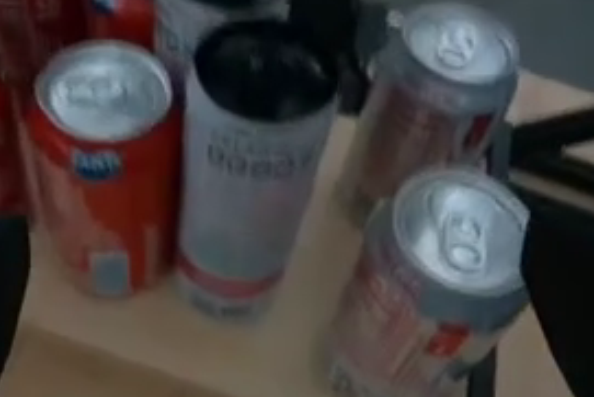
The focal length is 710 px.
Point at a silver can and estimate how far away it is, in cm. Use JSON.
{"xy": [421, 284], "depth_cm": 25.5}
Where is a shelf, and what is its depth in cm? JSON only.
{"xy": [237, 365], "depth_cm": 34.6}
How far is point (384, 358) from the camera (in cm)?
29.0
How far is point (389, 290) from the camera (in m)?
0.268
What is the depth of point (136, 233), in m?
0.319
